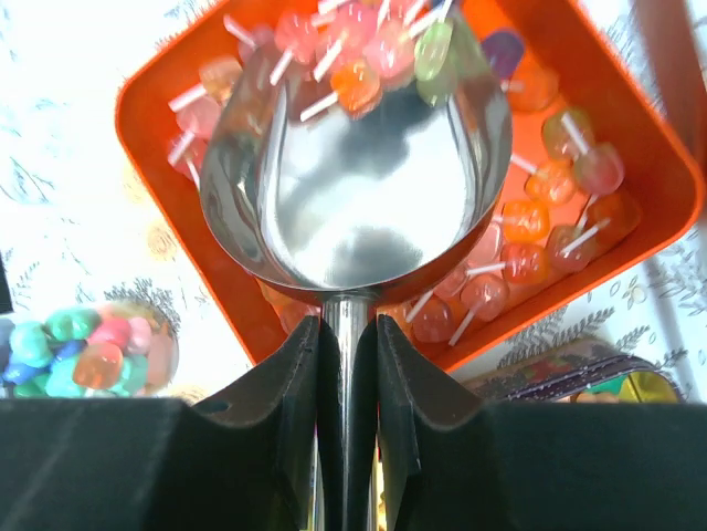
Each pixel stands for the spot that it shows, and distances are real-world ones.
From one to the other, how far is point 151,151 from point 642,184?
0.740 ft

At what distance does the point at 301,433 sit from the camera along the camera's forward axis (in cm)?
7.9

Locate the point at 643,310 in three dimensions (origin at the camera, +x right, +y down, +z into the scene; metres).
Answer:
(0.139, 0.019, 0.207)

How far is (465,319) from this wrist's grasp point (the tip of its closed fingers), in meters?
0.088

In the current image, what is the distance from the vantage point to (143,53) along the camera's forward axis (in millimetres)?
254

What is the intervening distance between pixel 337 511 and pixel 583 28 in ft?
0.627

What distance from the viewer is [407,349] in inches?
4.32

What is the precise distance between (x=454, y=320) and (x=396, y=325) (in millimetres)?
96

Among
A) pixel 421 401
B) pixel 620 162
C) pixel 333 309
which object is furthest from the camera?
pixel 620 162

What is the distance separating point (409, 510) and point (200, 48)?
207 mm

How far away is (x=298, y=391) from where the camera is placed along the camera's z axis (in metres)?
0.082

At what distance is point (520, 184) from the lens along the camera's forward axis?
21.2 cm

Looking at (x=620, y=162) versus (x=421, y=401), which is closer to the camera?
(x=421, y=401)

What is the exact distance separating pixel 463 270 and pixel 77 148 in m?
0.242

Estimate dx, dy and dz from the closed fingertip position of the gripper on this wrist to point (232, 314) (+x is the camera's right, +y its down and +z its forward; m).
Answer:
(-0.055, 0.001, 0.052)

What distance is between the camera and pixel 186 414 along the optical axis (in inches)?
1.37

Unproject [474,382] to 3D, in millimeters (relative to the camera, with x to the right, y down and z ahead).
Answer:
(61, 57, 221)

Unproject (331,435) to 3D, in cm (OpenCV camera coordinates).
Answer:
(-0.6, 4.5, 11.8)

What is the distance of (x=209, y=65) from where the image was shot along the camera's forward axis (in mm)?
209

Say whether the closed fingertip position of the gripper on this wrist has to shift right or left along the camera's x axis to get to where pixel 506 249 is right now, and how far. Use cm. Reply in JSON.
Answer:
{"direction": "right", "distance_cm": 7.7}

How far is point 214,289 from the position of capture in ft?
0.657

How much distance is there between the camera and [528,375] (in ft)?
0.638

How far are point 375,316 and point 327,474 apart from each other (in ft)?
0.159

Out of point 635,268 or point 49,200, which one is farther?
point 49,200

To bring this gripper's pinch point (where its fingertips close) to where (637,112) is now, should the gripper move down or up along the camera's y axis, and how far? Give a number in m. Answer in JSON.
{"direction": "up", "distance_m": 0.081}

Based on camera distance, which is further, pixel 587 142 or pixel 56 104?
pixel 56 104

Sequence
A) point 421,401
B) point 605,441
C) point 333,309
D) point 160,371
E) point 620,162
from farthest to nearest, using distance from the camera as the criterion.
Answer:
1. point 160,371
2. point 620,162
3. point 333,309
4. point 421,401
5. point 605,441
